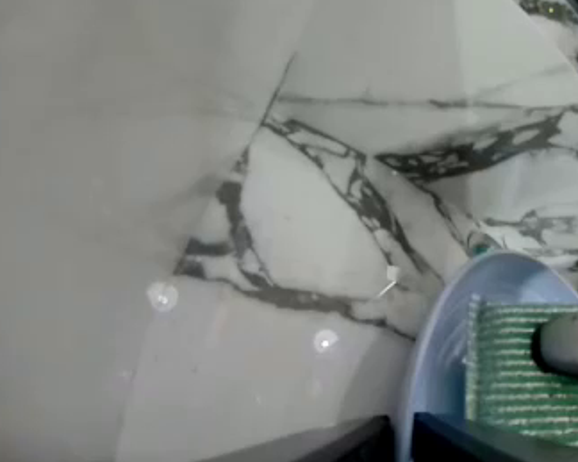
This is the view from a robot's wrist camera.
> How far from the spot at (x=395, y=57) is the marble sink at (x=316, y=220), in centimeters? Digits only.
10.1
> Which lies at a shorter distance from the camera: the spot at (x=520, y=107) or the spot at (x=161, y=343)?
spot at (x=161, y=343)
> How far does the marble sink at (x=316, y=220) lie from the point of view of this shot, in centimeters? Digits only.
14.2
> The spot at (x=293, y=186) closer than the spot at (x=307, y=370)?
no
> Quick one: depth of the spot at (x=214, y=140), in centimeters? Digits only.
15.3
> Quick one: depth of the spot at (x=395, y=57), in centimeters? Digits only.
13.5
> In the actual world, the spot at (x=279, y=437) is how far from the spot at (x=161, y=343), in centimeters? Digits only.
5.3
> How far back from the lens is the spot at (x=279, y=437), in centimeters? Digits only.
8.1
